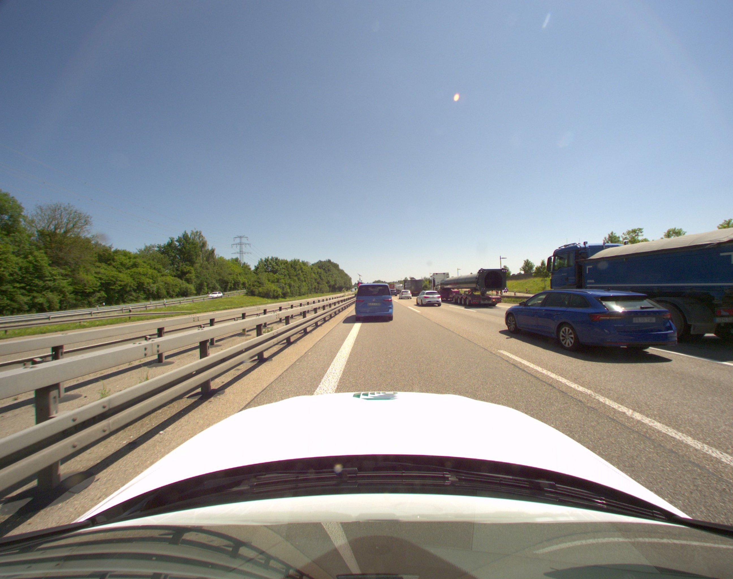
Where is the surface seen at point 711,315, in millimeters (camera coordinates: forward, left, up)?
(6981, -8653, -695)

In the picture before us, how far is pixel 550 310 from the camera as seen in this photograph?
7.22 meters

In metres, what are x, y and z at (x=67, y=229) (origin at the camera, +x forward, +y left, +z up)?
(37.66, 41.75, 7.96)

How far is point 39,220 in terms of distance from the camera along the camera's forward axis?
3414cm

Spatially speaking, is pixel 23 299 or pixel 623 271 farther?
pixel 23 299

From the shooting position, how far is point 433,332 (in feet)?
31.0

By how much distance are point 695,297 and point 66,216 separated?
193 ft

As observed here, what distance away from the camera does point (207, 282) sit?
70.6 metres

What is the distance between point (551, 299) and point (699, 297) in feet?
13.1

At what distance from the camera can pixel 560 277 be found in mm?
11972

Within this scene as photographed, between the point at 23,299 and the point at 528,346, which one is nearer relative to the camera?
the point at 528,346

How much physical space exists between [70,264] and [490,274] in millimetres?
53307

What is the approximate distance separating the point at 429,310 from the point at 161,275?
65.4 m

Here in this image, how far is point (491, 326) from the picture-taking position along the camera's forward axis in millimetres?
10714

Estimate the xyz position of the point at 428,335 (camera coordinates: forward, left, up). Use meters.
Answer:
(8.89, -1.85, -1.53)

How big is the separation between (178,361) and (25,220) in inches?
1794

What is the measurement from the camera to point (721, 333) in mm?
7741

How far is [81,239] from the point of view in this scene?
1482 inches

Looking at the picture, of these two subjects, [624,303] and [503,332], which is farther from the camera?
[503,332]

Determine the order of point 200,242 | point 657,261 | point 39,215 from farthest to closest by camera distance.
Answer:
1. point 200,242
2. point 39,215
3. point 657,261

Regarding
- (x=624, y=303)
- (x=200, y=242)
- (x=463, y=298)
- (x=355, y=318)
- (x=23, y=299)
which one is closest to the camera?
(x=624, y=303)

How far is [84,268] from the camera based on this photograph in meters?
39.1

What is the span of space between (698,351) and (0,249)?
170ft
